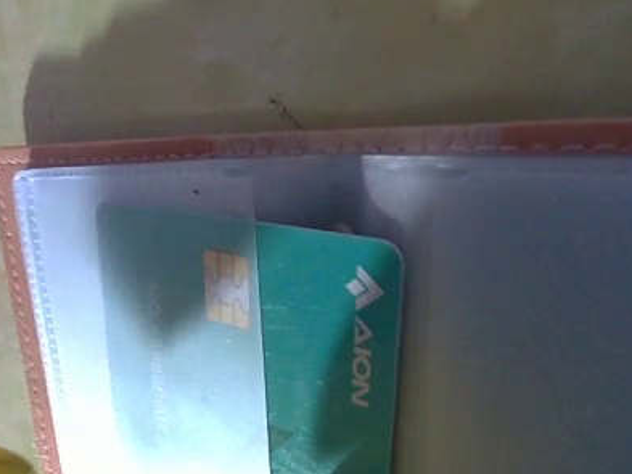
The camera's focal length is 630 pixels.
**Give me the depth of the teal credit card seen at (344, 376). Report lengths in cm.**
About 8.5 cm

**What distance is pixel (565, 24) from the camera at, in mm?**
About 72 mm

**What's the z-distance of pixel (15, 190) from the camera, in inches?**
About 4.8 in

